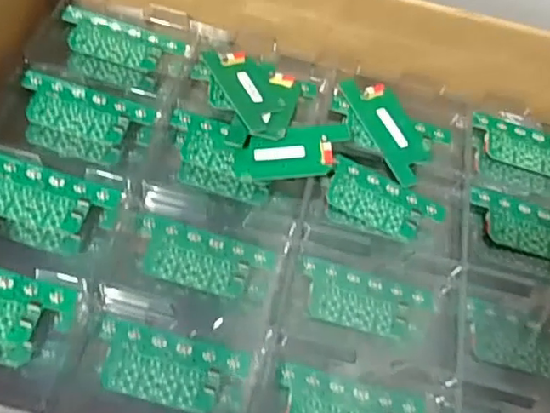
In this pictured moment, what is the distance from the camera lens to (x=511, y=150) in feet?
2.059

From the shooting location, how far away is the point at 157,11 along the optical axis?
654mm

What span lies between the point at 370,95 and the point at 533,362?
31.0 centimetres

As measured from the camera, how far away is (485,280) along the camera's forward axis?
0.560m

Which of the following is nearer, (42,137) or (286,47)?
(42,137)

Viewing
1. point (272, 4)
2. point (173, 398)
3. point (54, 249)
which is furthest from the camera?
point (272, 4)

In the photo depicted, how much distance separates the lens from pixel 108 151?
59.7 centimetres

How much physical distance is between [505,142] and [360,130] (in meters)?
0.164

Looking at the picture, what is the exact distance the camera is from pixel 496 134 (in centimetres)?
63.2

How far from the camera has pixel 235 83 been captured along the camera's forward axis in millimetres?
609

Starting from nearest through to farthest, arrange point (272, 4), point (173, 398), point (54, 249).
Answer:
point (173, 398) → point (54, 249) → point (272, 4)

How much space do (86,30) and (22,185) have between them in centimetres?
20.2

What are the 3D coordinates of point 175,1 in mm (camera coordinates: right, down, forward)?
(-113, -233, 640)

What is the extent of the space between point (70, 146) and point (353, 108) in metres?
0.299

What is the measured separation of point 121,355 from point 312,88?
0.337 metres

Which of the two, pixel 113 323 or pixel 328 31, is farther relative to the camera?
pixel 328 31

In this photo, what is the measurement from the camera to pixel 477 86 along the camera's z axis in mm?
645

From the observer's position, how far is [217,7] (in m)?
0.630

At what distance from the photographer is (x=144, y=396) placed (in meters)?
0.492

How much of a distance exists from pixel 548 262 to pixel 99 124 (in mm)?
481

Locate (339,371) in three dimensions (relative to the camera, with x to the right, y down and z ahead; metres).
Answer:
(0.057, 0.143, 0.520)

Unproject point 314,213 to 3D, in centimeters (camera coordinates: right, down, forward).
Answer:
(4.2, 0.6, 62.5)

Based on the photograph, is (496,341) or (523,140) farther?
(523,140)
